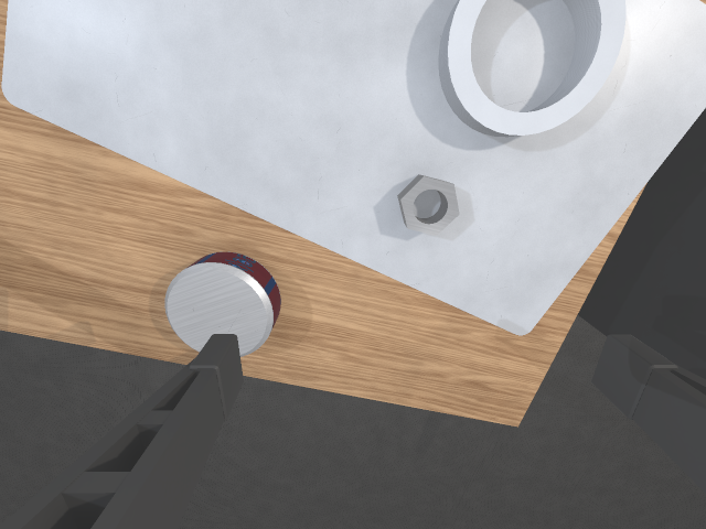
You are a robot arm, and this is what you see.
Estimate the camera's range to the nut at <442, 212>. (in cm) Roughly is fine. ~23 centimetres.
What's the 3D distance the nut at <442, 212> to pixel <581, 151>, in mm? ~110 millimetres.
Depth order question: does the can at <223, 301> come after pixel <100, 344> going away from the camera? No.
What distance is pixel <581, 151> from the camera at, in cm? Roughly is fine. ~23 centimetres.
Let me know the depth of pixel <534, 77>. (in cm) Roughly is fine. ~21 centimetres.
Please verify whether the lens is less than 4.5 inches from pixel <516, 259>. No.
